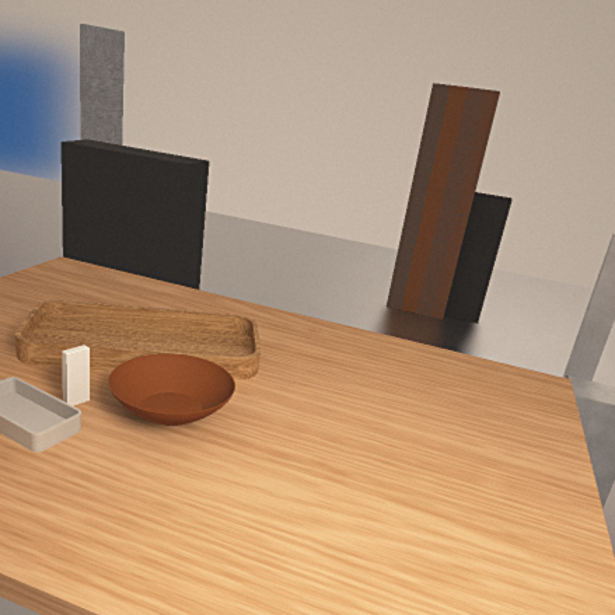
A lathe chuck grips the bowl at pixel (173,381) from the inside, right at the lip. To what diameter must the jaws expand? approximately 14.2 centimetres
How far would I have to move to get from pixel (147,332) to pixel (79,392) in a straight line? approximately 21.5 centimetres
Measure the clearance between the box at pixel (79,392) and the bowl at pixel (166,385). approximately 2.7 centimetres
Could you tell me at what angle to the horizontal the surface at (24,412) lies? approximately 0 deg
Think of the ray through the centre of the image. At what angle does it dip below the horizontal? approximately 20 deg
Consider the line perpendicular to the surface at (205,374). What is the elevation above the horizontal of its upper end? approximately 42 deg
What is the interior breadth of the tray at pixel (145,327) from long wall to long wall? approximately 14.4 centimetres
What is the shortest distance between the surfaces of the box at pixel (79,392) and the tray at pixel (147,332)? approximately 7.4 centimetres
